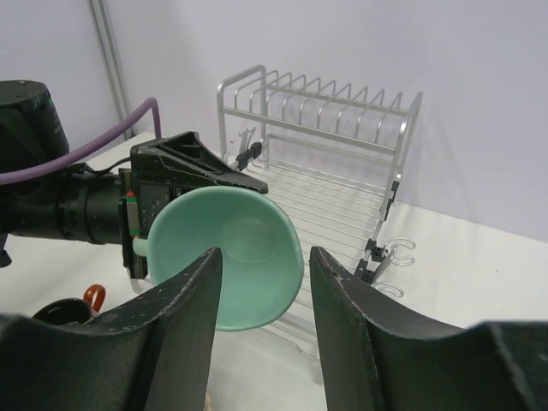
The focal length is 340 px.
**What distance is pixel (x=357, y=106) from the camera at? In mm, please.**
approx. 608 millimetres

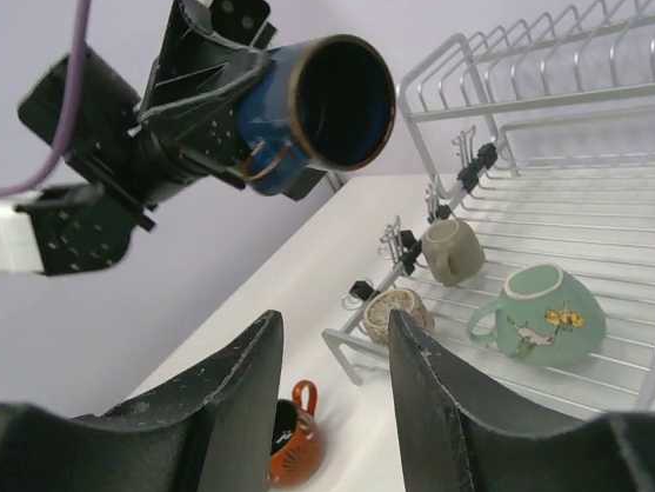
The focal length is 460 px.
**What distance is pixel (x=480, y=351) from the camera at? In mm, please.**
approx. 486 millimetres

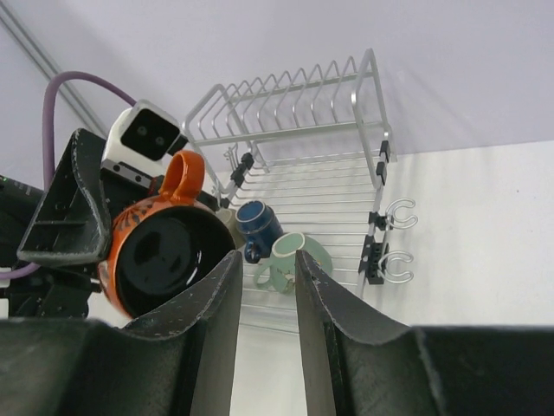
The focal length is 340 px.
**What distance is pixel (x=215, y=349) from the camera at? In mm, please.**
approx. 78 millimetres

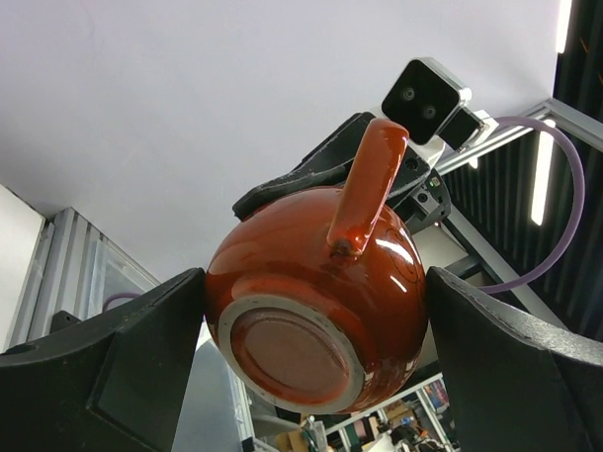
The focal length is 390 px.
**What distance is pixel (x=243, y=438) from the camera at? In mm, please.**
approx. 832 millimetres

